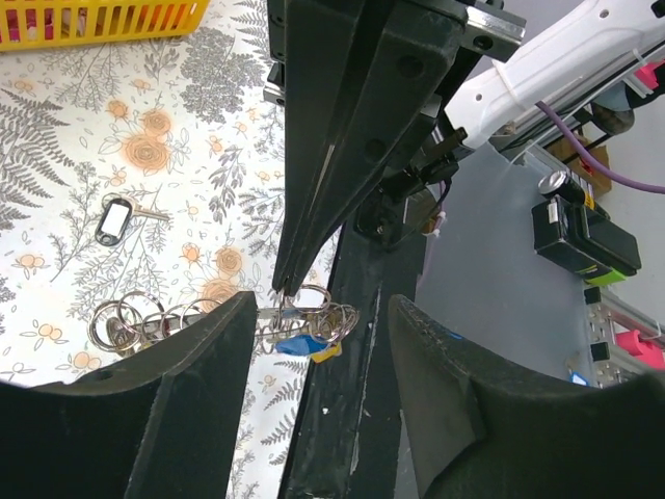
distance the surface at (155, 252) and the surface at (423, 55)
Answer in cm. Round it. 34 centimeters
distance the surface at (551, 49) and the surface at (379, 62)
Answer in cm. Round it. 37 centimeters
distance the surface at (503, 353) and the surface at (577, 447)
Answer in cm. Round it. 59 centimeters
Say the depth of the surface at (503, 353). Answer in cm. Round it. 57 centimeters
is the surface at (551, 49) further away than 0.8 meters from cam nope
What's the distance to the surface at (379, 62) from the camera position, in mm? 118 millimeters
